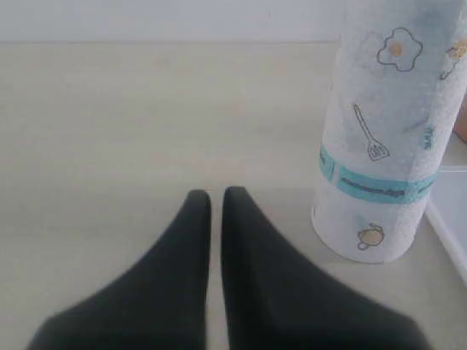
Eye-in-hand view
**How far across, left or right, is the paper towel roll near 418,12 from the jaws?
A: right: 4.1 in
B: left: 4.1 in**
A

**wrist camera: gripper needs up or down to point at the paper towel roll near 418,12?
A: up
B: down**
A

**How far forward, along the gripper's axis, is the paper towel roll near 418,12 from the tips of the jaws?
A: 5.0 in
B: 1.5 in
C: 2.7 in**
A

